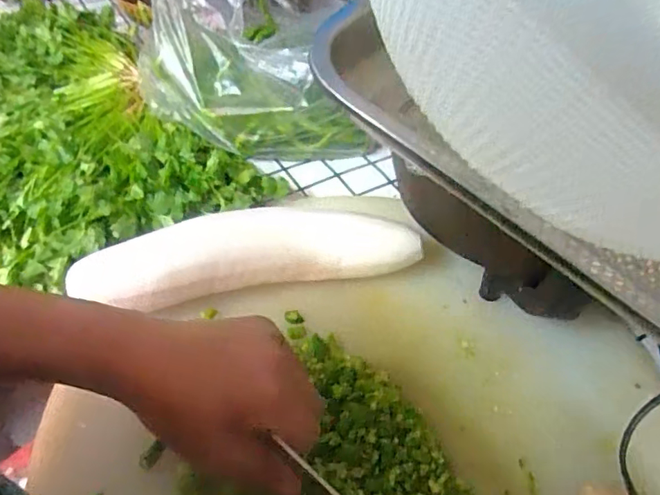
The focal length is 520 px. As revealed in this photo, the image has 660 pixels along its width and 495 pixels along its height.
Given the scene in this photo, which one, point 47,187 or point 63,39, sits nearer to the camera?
point 47,187

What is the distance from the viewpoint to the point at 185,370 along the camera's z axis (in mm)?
270

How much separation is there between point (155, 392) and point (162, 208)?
27.3 centimetres

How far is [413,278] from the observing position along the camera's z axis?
46.2 cm

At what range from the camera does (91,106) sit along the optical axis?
2.080ft

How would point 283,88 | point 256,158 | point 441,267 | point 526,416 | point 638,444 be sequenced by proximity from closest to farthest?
point 638,444 → point 526,416 → point 441,267 → point 283,88 → point 256,158

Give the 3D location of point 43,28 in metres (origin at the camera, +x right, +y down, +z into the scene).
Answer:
(-0.389, -0.297, 0.703)

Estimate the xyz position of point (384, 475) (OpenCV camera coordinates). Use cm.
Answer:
(3.5, 14.7, 33.4)

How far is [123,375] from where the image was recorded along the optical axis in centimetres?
27.6

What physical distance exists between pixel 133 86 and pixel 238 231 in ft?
1.114

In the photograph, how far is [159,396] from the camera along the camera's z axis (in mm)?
273

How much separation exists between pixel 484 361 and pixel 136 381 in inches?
10.41

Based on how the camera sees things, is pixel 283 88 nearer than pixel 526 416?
No

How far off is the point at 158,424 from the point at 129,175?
1.103ft

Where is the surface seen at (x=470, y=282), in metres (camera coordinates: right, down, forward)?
(0.124, 0.031, 0.460)

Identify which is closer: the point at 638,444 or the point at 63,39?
the point at 638,444

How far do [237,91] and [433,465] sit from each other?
1.355 ft

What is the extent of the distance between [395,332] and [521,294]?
0.348 feet

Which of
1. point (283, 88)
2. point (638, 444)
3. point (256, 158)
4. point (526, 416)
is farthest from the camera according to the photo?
point (256, 158)

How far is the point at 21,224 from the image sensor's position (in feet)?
1.808

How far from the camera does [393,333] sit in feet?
1.411

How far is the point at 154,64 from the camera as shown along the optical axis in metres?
0.582

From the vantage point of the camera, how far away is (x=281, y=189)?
21.49 inches
